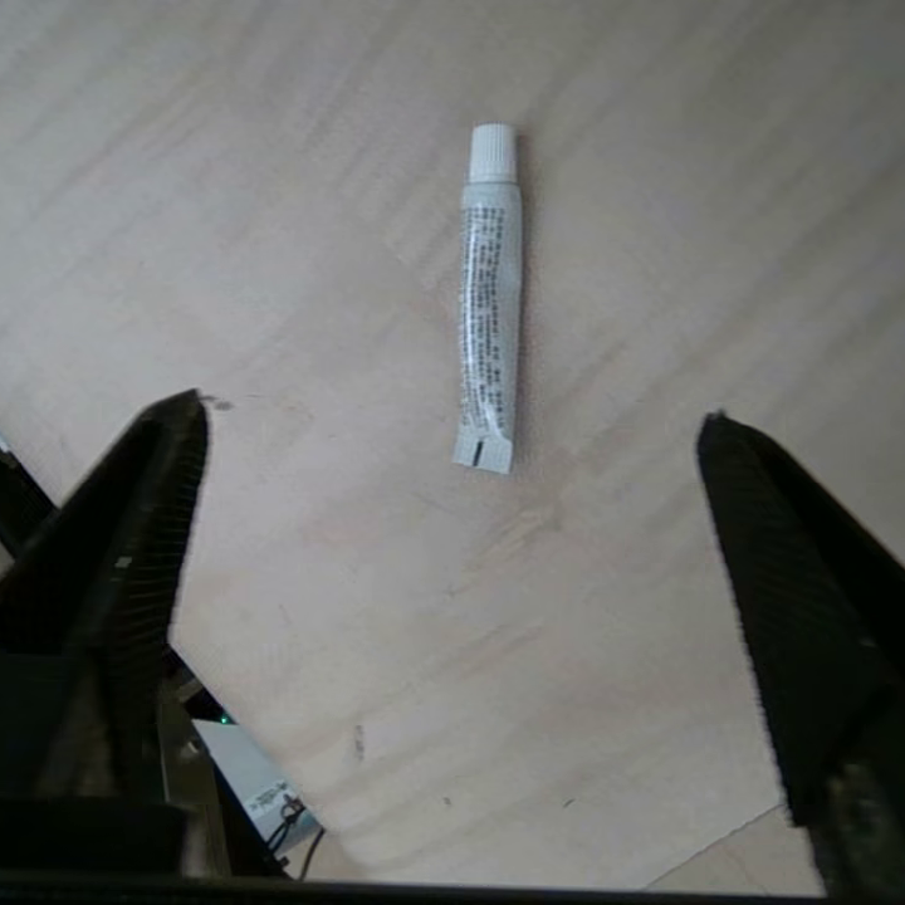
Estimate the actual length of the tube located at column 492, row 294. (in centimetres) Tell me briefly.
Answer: The actual length of the tube located at column 492, row 294 is close to 7.5 centimetres.
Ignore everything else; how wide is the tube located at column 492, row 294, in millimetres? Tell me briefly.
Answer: Measured across, the tube located at column 492, row 294 comes to 14 millimetres.
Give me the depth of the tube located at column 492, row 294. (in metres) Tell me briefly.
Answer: The distance between the lens and the tube located at column 492, row 294 is 0.176 metres.
